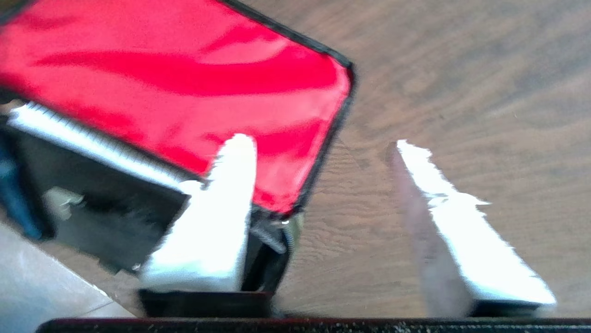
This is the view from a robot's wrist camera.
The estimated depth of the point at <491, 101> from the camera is 32.3 centimetres.
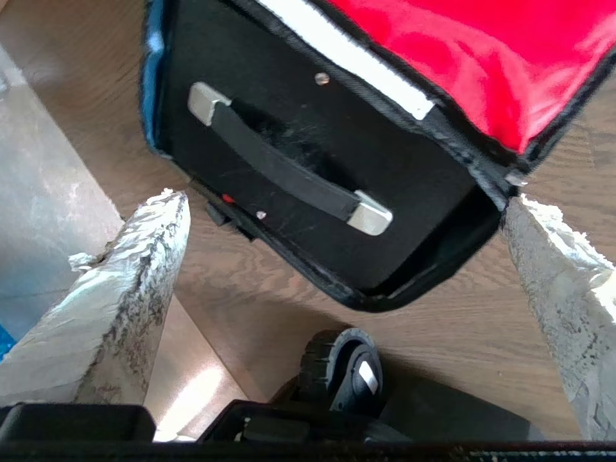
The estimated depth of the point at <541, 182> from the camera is 40.0 centimetres.
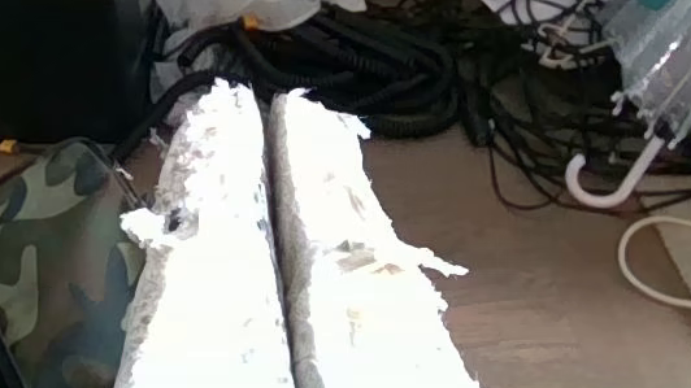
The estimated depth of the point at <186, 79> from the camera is 114.6 centimetres.
